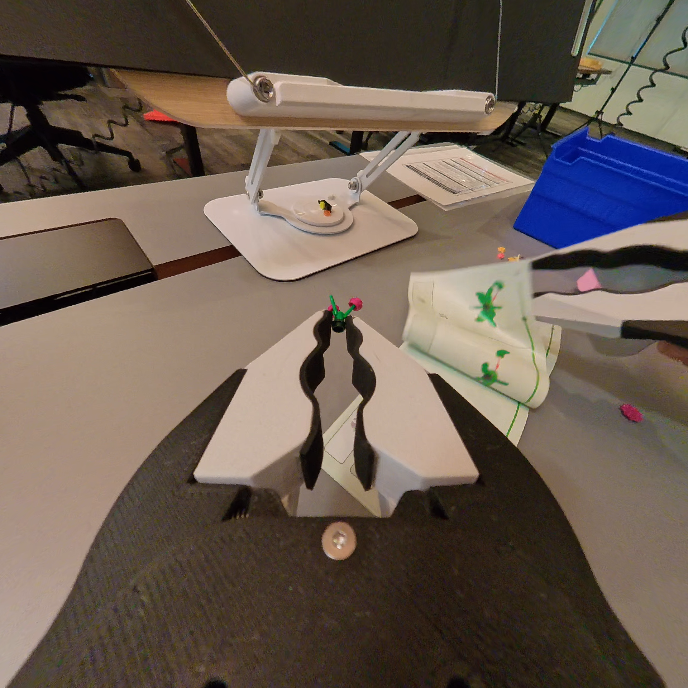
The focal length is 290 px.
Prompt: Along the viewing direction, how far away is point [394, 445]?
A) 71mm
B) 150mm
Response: A)

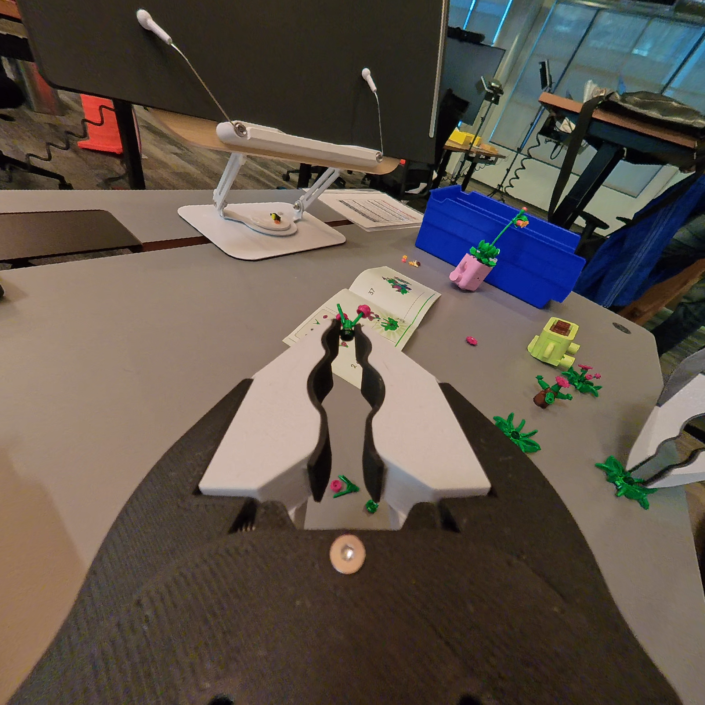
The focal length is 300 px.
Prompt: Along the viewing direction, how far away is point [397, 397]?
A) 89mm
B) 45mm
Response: A)

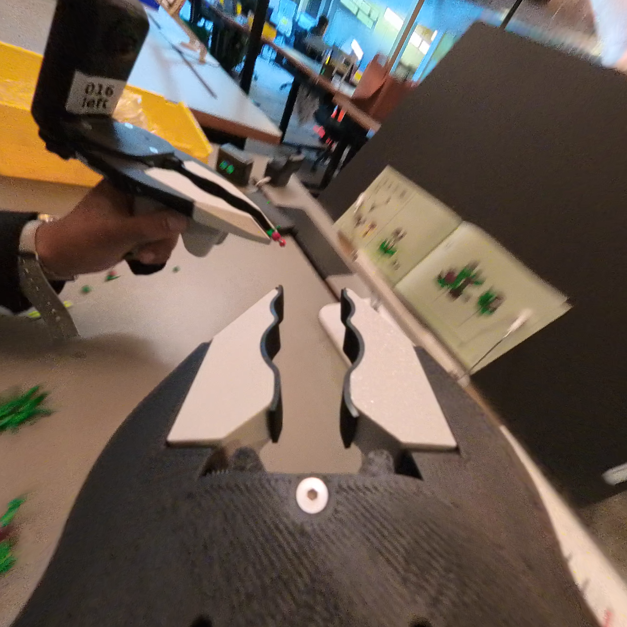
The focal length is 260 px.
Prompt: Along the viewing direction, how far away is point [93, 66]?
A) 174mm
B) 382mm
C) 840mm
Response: A)

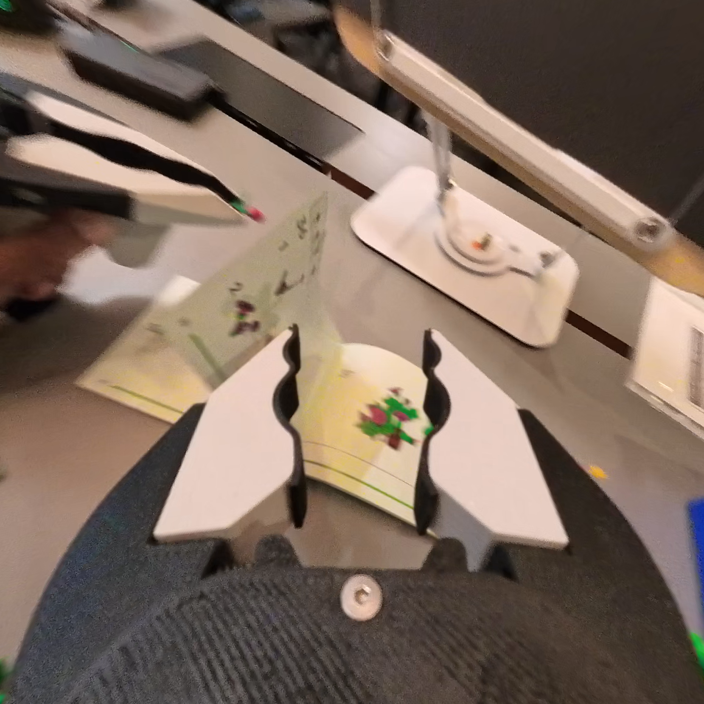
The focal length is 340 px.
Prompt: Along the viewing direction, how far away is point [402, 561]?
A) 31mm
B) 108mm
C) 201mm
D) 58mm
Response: C)

